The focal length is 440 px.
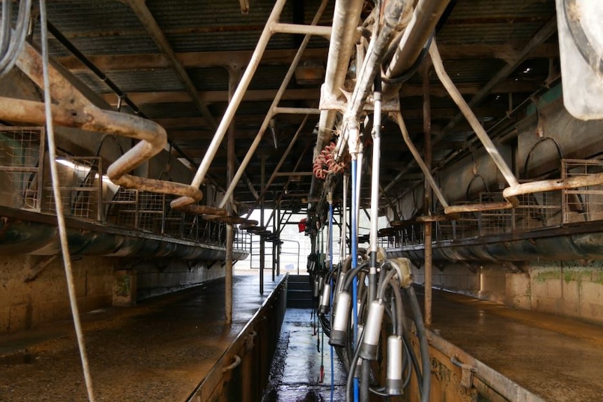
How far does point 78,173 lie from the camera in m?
6.89

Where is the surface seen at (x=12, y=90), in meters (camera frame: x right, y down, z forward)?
(-3.10, -1.19, 4.75)

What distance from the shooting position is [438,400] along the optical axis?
14.8 ft

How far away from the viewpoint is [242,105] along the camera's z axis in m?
7.77

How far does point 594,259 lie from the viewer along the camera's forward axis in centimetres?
522

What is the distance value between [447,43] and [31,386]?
5.61m

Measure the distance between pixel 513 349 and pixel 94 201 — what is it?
19.1 feet

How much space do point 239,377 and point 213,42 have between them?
13.3ft

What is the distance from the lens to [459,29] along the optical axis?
17.6ft

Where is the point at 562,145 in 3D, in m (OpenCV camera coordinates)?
(3.73, -0.80, 6.33)

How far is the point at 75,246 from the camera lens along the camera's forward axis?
4809mm

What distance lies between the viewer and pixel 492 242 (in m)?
7.01

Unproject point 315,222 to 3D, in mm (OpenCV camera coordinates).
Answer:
(340, 541, 11016)

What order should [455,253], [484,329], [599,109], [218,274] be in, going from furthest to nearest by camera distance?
[218,274], [455,253], [484,329], [599,109]

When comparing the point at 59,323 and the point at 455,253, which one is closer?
the point at 59,323

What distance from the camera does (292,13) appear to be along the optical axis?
197 inches

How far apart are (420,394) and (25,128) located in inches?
165

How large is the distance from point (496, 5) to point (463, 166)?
5.90 meters

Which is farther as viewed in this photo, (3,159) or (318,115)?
(318,115)

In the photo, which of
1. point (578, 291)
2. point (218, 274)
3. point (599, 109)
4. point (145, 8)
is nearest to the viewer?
point (599, 109)

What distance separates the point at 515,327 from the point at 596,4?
5340 mm

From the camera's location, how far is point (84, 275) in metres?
6.76
